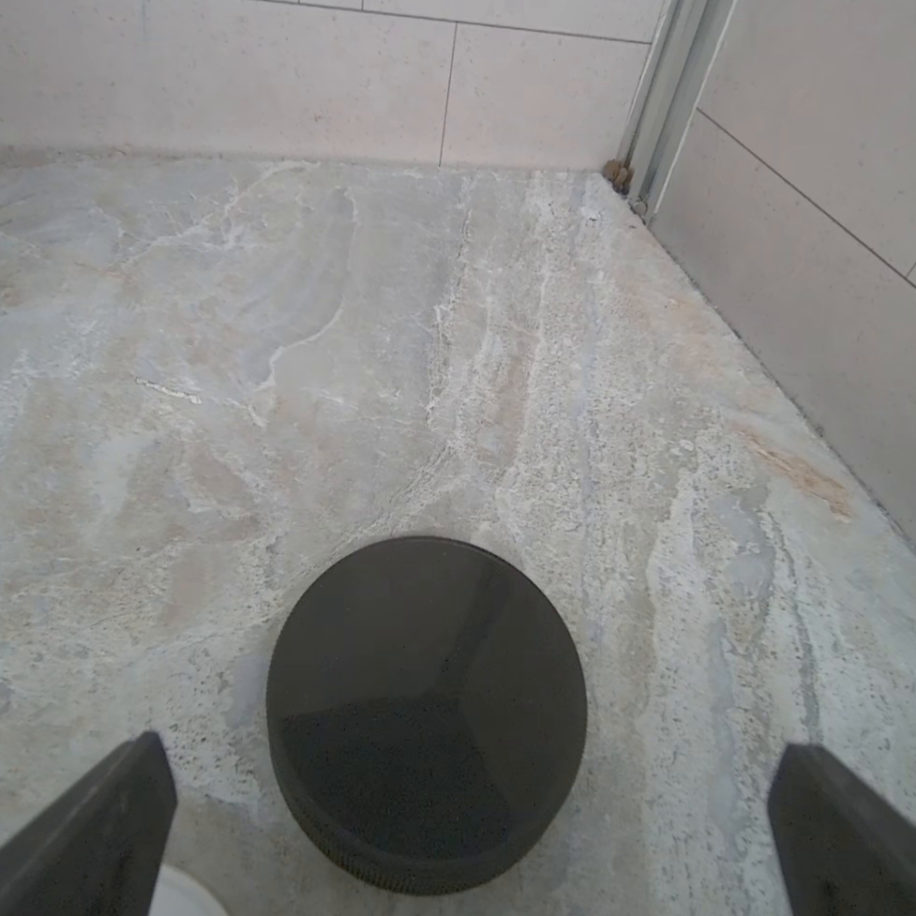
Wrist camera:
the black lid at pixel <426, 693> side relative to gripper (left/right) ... left
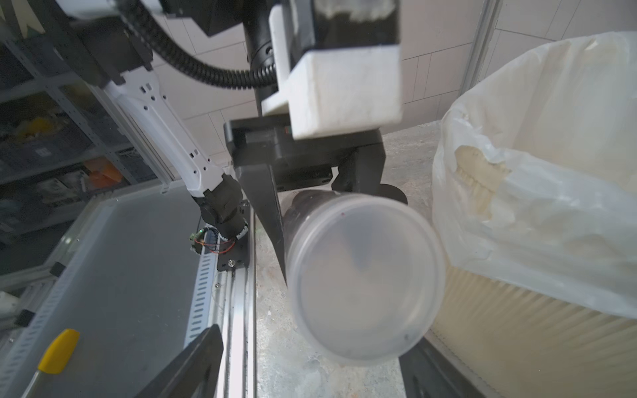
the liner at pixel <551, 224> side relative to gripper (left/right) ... right
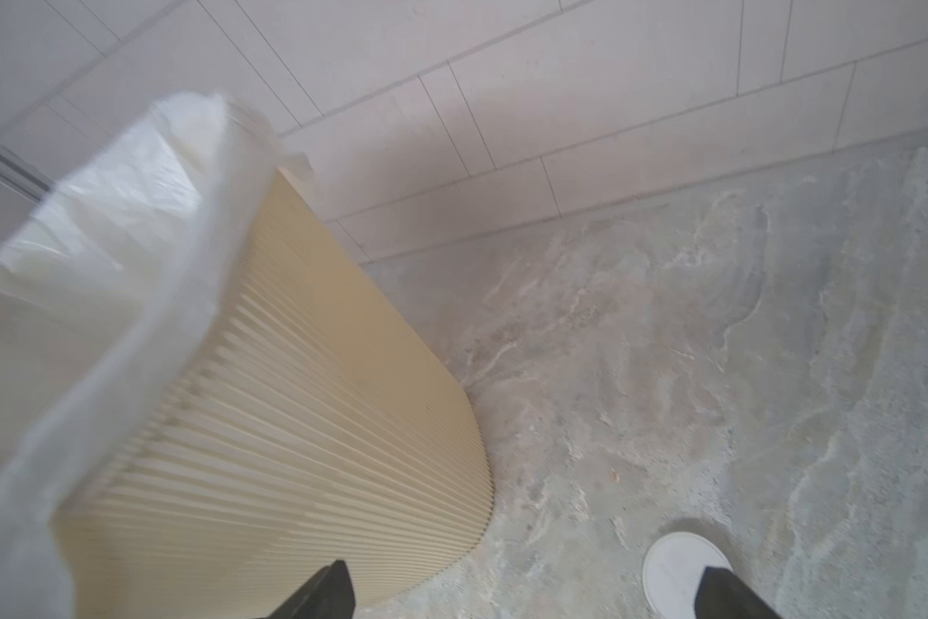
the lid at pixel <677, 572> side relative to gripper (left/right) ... right
